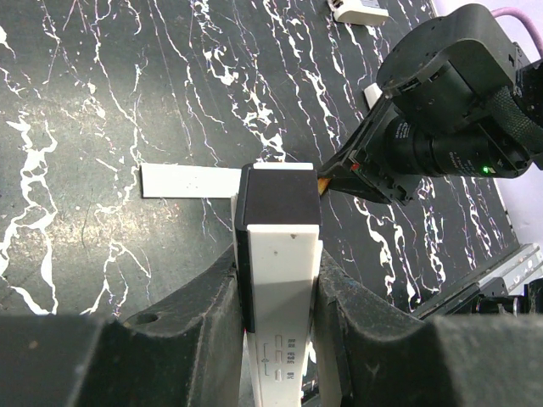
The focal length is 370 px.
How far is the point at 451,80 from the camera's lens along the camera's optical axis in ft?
0.707

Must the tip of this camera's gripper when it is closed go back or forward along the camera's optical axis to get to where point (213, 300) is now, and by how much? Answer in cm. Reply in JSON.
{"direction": "back", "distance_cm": 6.3}

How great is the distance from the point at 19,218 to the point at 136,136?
0.107 m

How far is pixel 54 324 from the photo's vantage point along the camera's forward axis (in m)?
0.034

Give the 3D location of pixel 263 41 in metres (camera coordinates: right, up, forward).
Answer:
(-0.009, 0.188, 0.427)

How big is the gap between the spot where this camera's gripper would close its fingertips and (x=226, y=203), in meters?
0.204

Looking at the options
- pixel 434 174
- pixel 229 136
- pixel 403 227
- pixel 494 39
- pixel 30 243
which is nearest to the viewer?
pixel 494 39

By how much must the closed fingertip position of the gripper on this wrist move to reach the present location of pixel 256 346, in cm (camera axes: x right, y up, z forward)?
(-0.8, -3.2, -2.0)

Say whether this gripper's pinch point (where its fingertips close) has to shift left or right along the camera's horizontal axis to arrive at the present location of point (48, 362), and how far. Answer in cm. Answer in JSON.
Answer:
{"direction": "left", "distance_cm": 2.2}

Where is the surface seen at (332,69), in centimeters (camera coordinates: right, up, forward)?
(8.1, 17.9, 48.6)

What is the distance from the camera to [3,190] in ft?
0.830

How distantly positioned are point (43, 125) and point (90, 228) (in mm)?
84

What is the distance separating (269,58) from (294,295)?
37.1cm

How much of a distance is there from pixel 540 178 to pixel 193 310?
2.656 ft

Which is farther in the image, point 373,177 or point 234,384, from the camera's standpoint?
point 373,177

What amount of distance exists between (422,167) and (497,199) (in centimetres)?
48.2

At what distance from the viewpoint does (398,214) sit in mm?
491

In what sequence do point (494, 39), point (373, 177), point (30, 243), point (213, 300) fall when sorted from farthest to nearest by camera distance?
point (373, 177) → point (30, 243) → point (494, 39) → point (213, 300)

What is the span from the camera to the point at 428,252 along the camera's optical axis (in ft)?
1.669

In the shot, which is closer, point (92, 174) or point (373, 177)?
point (92, 174)

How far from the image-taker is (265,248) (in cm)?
9.6

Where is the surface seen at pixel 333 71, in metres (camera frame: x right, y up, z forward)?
(0.084, 0.176, 0.486)

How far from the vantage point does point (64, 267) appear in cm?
26.2

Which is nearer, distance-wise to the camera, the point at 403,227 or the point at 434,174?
the point at 434,174

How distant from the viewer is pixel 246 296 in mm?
111

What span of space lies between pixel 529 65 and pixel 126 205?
1.004ft

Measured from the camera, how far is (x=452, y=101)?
224 mm
